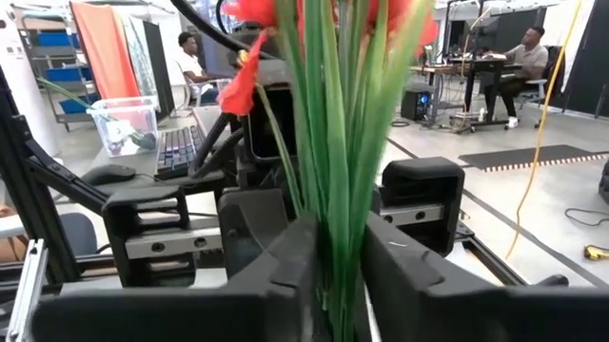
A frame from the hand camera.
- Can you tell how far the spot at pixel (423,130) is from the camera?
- 461.8 centimeters.
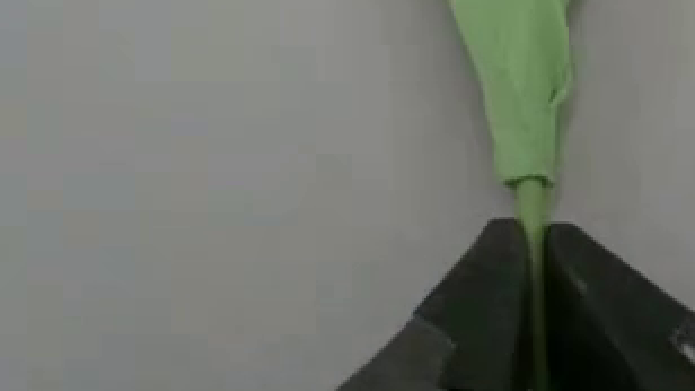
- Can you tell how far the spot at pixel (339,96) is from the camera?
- 12.1 centimeters.
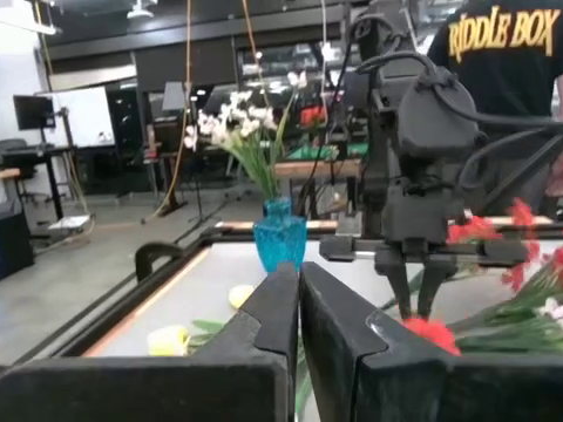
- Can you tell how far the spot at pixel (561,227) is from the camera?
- 72.8 centimeters.
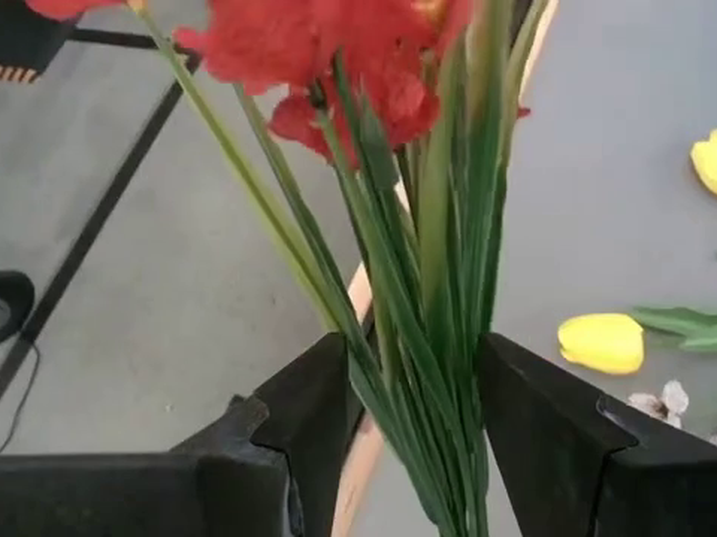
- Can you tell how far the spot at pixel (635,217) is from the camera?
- 31.0 centimeters.
